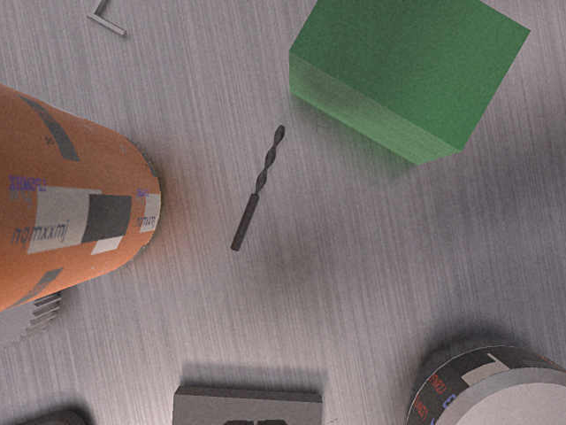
I need to know which is nearer the camera, the can near (19, 197) or the block near (405, 68).
Answer:
Of the can near (19, 197) and the block near (405, 68), nearest the camera position is the can.
I need to know which is nearer the camera, the spot at (294, 58) or the spot at (561, 54).
Answer:
Of the spot at (294, 58) and the spot at (561, 54), nearest the camera position is the spot at (294, 58).
Guess how far the spot at (279, 294) is from the lens.
Answer:
From where the picture was taken, the spot at (279, 294) is about 20 cm away.
Please compute the straight-line distance between the spot at (294, 58) and the block near (405, 68).
Answer:
The block near (405, 68) lies at a distance from the spot at (294, 58) of about 4 cm.
